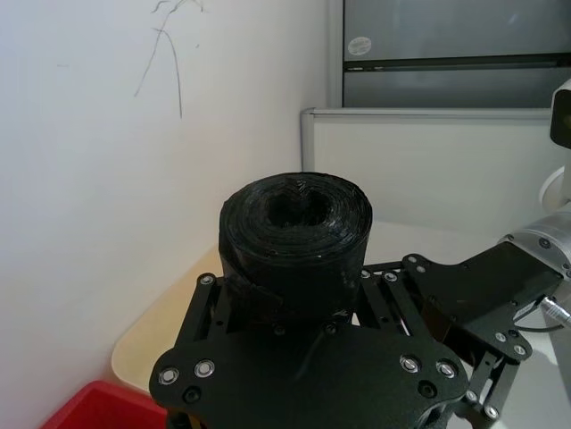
Need depth of pixel x=546, y=83 from the camera.
Answer:
107.1 centimetres
Seen from the camera, which is farther off, pixel x=542, y=56 or pixel x=540, y=239?
Answer:
pixel x=542, y=56
Looking at this photo, what's the depth of pixel x=510, y=162?
Answer:
86.8 centimetres
